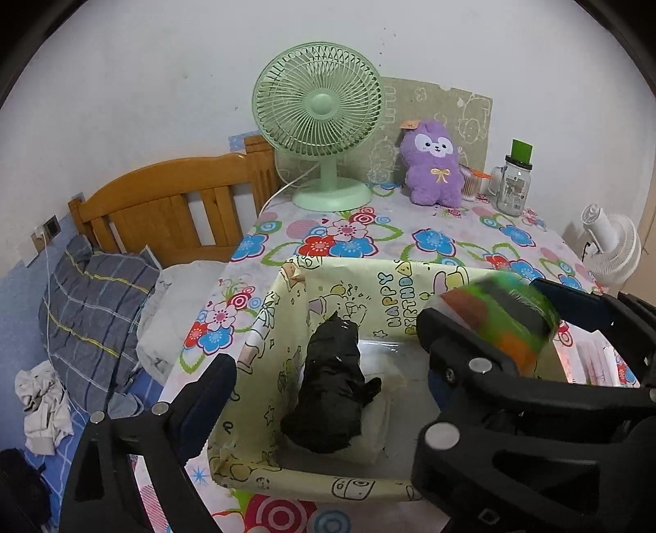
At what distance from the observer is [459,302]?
9.6 cm

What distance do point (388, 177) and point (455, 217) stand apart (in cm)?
23.0

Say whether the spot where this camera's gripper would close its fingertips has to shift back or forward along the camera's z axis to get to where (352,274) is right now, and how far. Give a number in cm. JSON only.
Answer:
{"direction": "forward", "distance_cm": 5.6}

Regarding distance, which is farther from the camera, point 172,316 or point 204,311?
point 172,316

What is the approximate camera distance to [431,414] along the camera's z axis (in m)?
0.176

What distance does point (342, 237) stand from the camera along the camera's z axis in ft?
1.317

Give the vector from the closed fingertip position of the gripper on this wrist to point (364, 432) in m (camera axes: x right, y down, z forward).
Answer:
(0.023, 0.062, 0.016)

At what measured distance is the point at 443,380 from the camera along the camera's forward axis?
7.5 centimetres

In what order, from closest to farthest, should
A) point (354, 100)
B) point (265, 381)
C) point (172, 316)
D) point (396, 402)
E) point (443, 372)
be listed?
point (443, 372)
point (265, 381)
point (396, 402)
point (354, 100)
point (172, 316)

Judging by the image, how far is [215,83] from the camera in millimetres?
428

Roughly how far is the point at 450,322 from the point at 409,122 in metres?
0.574

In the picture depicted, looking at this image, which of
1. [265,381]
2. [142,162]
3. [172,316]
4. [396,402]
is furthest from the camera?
[142,162]

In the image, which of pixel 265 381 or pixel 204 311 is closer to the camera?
pixel 265 381

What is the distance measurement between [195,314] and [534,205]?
951 millimetres

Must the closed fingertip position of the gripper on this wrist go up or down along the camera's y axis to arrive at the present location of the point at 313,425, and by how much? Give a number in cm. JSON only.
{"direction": "down", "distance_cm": 4.3}

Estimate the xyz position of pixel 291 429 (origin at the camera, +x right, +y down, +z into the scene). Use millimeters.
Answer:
(-23, 86, 132)

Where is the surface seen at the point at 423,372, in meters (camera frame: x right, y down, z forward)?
(0.082, 0.076, 0.204)

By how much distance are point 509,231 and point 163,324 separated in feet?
2.288

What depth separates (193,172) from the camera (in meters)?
0.563

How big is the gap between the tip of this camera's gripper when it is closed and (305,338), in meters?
0.086

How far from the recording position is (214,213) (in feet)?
2.155

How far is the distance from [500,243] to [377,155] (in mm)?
364

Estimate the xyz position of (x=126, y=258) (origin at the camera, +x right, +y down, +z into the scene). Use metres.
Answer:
(-0.683, -0.092, 0.637)

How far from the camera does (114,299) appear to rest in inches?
21.01

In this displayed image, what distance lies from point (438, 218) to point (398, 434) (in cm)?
40.8

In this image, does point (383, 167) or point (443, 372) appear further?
point (383, 167)

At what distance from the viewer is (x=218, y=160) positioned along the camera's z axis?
0.545 m
